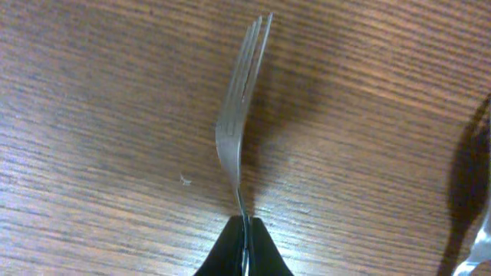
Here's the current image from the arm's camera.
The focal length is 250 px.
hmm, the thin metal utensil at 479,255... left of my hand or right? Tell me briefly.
Confirmed: right.

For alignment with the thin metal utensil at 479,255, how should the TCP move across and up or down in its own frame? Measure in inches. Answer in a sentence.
It's 4.4 inches right and 1.1 inches down.

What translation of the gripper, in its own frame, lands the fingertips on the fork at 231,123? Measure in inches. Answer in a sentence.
The gripper should go 0.2 inches left, 1.4 inches up and 0.7 inches forward.

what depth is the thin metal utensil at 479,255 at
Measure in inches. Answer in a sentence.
I'd say 4.6 inches.

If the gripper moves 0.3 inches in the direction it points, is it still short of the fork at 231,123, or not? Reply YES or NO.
YES

